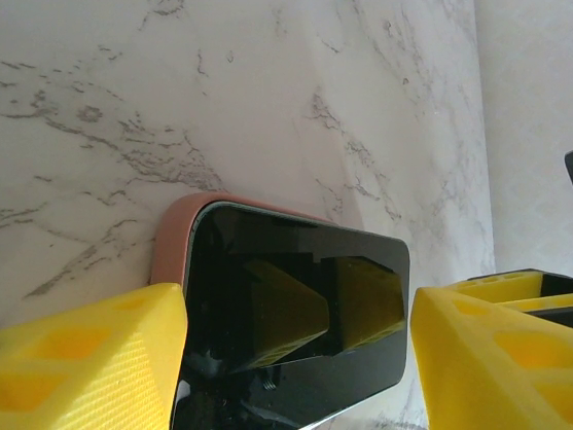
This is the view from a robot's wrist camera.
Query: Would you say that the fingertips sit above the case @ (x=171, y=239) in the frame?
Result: no
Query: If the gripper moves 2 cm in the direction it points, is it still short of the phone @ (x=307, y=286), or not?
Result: yes
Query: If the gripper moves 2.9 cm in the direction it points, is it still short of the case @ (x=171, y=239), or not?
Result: no
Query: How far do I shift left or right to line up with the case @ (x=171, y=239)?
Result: left 3.2 cm
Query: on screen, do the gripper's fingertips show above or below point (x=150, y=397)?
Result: above
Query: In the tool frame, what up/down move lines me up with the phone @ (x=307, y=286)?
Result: down 2.9 cm
